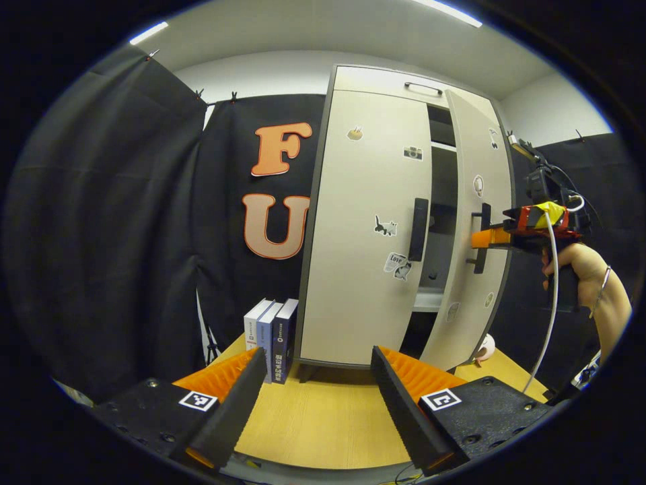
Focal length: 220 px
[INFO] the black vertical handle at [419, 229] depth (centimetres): 43
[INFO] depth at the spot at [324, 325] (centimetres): 50
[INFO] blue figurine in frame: N
